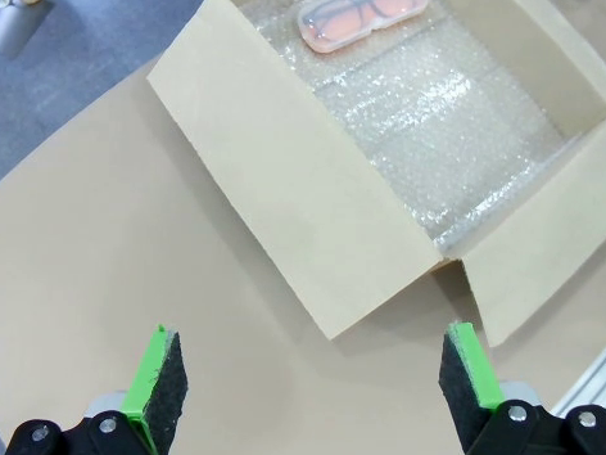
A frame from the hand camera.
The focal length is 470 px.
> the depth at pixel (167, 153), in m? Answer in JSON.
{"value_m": 0.483}
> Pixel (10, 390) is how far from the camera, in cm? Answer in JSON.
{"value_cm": 42.2}
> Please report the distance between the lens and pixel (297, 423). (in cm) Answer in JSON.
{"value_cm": 42.2}
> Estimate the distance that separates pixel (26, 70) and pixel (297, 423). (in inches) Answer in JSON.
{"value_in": 66.8}
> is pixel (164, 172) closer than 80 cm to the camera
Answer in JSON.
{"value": true}
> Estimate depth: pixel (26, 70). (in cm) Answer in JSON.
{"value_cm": 149.4}
